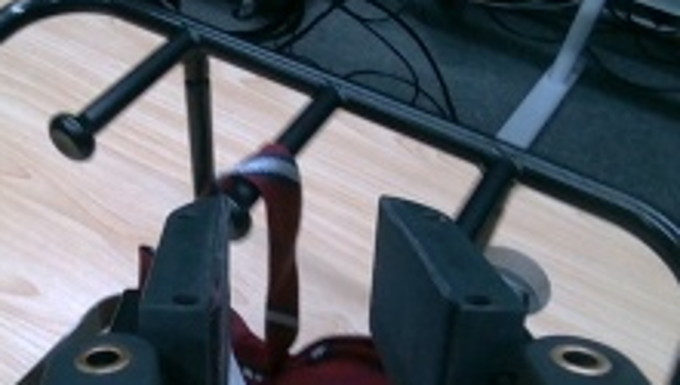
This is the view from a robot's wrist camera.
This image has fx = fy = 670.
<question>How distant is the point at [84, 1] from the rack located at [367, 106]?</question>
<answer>90 millimeters</answer>
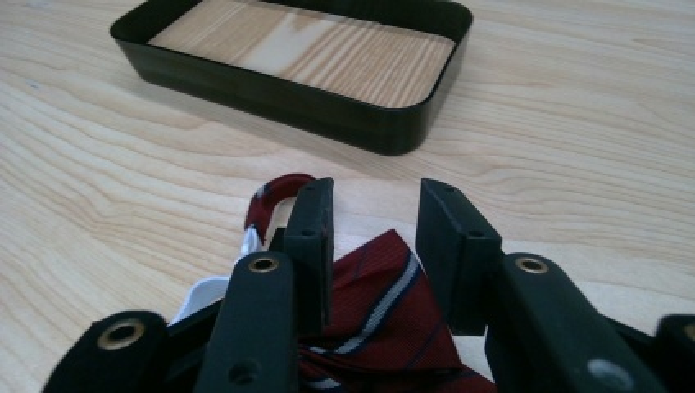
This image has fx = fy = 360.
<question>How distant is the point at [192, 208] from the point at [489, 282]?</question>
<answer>138 millimeters</answer>
